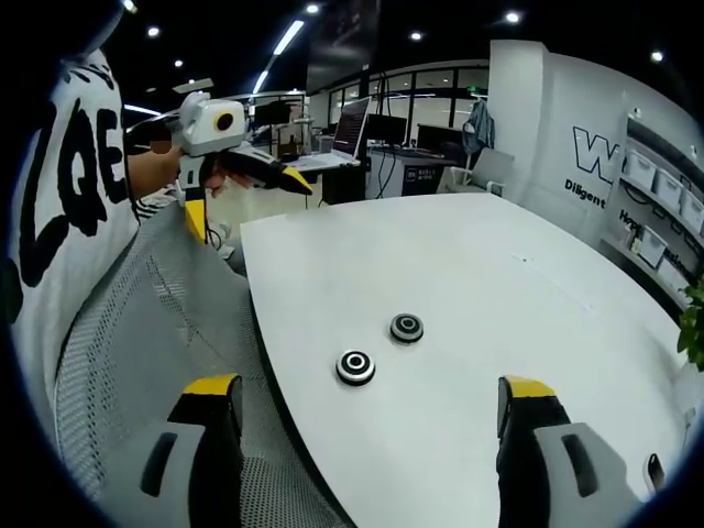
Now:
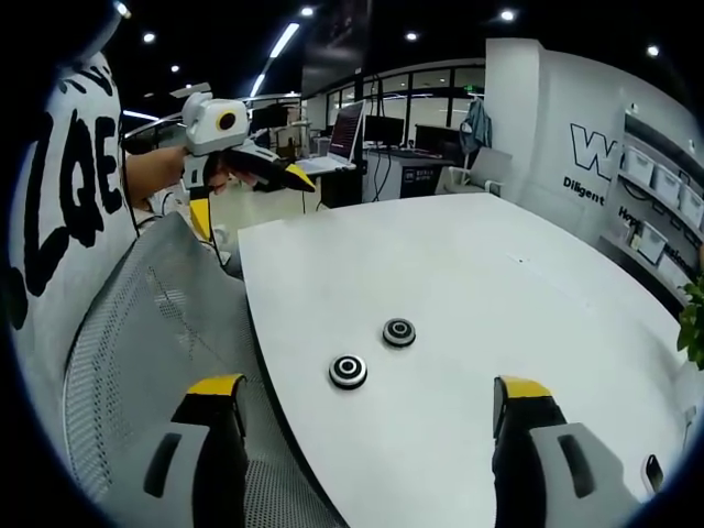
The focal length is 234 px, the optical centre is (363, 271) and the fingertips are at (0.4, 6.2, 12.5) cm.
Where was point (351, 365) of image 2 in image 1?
[359, 361]
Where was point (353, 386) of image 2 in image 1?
[360, 382]
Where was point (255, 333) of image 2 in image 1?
[259, 329]
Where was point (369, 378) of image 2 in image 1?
[377, 375]
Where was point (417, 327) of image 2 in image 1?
[425, 323]
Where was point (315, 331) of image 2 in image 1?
[320, 326]
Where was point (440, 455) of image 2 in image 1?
[448, 454]
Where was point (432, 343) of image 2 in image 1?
[439, 340]
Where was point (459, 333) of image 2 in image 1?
[465, 330]
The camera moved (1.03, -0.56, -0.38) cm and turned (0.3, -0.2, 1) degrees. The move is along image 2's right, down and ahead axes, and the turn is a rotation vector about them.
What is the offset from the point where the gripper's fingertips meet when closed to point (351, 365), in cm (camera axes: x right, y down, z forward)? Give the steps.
In image 1: (359, 361)
Lens distortion: small
Without the rotation = (359, 361) rotated by (-0.3, 0.2, -1) degrees = (361, 362)
Disparity in x = 361 - 351 = 10 px
Pixels from centre = 361 - 363 = -2 px
Depth = (focal length * move right - pixels from centre * move ahead) / disparity = (234 * 1.03 - (-2) * (-0.38)) / 10 = (241.02 - 0.76) / 10 = 240.26 / 10 = 24.0 cm
Right of the camera ≈ -1.3 cm
Down from the camera ≈ 10.3 cm
From the fingertips = (right, down, depth) - fingertips = (-1.3, 10.3, 24.0) - (0.4, 6.2, 12.5) = (-1.7, 4.1, 11.5) cm
Is that point where the fingertips would close? no
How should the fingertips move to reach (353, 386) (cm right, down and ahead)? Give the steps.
In image 1: (360, 382)
Lens distortion: small
Without the rotation = (360, 382) rotated by (-0.3, 0.2, -1) degrees = (363, 384)
Disparity in x = 363 - 353 = 10 px
Pixels from centre = 363 - 363 = 0 px
Depth = (focal length * move right - pixels from centre * move ahead) / disparity = (234 * 1.03 - 0 * (-0.38)) / 10 = (241.02 - 0) / 10 = 241.02 / 10 = 24.1 cm
Right of the camera ≈ -1.2 cm
Down from the camera ≈ 13.0 cm
From the fingertips = (right, down, depth) - fingertips = (-1.2, 13.0, 24.1) - (0.4, 6.2, 12.5) = (-1.6, 6.8, 11.6) cm
Is that point where the fingertips would close? no
